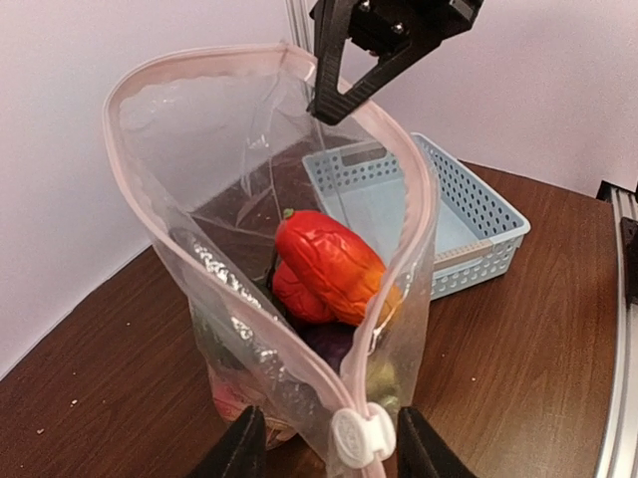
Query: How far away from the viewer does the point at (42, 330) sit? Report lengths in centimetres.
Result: 42.1 cm.
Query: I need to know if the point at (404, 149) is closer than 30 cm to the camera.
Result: Yes
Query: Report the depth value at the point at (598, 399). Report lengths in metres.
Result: Close to 0.241 m.
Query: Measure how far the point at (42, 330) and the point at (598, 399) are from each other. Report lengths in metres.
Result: Just about 0.787 m.
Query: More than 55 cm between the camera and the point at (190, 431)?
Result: No
